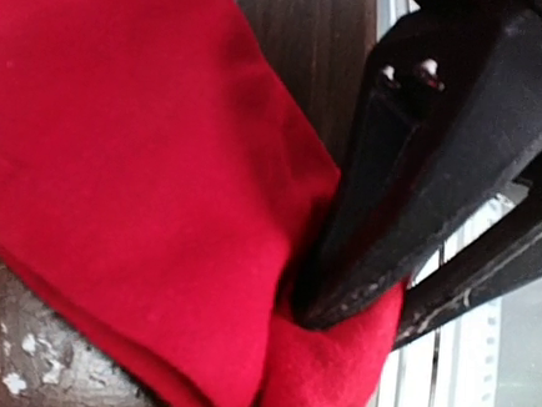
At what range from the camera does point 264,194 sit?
0.095 m

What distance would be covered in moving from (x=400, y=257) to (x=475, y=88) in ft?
0.114

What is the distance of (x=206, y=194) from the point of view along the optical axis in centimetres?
8.6

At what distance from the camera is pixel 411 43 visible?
9.2 cm

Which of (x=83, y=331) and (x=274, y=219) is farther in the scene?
(x=274, y=219)

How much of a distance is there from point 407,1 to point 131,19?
0.530 feet

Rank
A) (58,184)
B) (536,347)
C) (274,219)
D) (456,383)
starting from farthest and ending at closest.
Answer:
1. (536,347)
2. (456,383)
3. (274,219)
4. (58,184)

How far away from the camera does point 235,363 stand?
0.074 meters

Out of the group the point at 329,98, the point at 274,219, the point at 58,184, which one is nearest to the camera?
the point at 58,184

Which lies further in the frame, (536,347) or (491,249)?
(536,347)

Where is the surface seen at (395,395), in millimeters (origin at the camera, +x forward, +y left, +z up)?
(142, -46, -72)

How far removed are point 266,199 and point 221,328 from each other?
0.106 feet

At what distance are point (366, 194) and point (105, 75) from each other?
2.59 inches

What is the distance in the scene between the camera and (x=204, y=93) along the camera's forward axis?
91 mm

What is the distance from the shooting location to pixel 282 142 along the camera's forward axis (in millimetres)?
104

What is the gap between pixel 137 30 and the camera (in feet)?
0.273

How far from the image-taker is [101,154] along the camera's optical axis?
0.073m

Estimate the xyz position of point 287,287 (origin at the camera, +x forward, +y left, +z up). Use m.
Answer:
(0.094, -0.004, -0.019)

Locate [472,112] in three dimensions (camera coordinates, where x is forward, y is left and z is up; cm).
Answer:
(6.3, -3.3, 1.5)

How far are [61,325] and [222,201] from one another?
41 millimetres

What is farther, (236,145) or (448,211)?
(236,145)

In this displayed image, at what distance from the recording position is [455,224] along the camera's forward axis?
0.073 m

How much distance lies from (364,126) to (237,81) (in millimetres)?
33
